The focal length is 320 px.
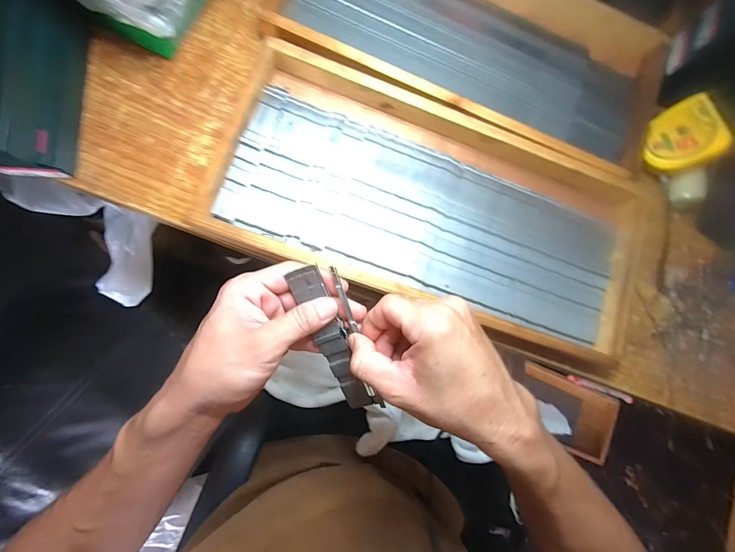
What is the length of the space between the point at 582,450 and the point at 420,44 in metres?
1.207

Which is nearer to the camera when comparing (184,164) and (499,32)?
(184,164)

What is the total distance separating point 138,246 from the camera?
57.7 cm

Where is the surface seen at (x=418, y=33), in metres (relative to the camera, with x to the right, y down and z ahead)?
(0.057, -0.274, 0.364)

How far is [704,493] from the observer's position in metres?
1.186

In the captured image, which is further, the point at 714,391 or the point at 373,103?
the point at 714,391

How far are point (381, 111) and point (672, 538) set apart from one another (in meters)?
1.888

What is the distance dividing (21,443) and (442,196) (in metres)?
0.808

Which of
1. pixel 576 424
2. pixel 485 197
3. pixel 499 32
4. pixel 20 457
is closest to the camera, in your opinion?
pixel 485 197

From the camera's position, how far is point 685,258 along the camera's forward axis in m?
0.374

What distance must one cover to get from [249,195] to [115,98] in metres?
0.162

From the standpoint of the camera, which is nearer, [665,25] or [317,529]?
[317,529]

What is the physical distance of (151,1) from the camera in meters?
0.266

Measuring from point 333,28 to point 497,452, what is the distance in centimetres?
41.4

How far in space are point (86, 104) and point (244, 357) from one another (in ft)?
1.005

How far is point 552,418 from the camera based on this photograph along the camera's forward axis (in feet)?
1.578

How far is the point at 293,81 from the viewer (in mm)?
335

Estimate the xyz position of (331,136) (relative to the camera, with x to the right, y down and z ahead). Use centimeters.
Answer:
(-3.7, -14.3, 33.1)

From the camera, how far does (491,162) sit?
1.177ft

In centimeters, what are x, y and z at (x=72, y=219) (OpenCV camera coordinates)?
(-57.0, -10.8, 62.1)

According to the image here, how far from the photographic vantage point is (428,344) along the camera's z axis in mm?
204

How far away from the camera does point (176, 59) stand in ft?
1.075

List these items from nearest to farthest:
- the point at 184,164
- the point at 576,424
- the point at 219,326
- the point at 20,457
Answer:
the point at 219,326 < the point at 184,164 < the point at 20,457 < the point at 576,424
